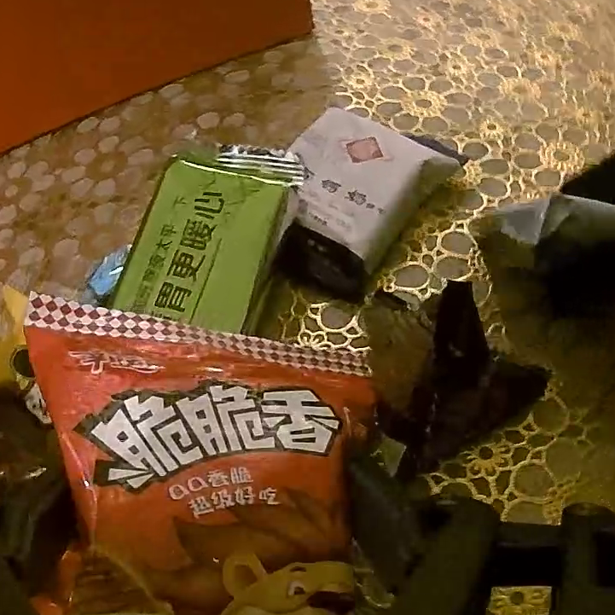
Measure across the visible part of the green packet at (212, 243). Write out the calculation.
Real size ≈ 4.7 cm
Opposite edges: (141, 221), (271, 262)
Size in the image = √((271 - 141)² + (262 - 221)²) = 136 px
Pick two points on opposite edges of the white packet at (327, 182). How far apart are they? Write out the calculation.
Real size ≈ 4.9 cm
Opposite edges: (288, 153), (398, 235)
Size in the image = √((398 - 288)² + (235 - 153)²) = 137 px
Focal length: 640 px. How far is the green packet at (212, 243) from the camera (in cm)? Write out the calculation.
Distance from the camera = focal length × real size / size in the image = 640 × 4.7 / 136 = 22.1 cm
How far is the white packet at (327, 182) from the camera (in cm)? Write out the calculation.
Distance from the camera = focal length × real size / size in the image = 640 × 4.9 / 137 = 22.9 cm
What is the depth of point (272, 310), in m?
0.226
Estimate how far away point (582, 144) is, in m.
0.237
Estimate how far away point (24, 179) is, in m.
0.299
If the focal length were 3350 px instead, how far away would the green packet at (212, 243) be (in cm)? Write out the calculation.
Distance from the camera = focal length × real size / size in the image = 3350 × 4.7 / 136 = 115.8 cm
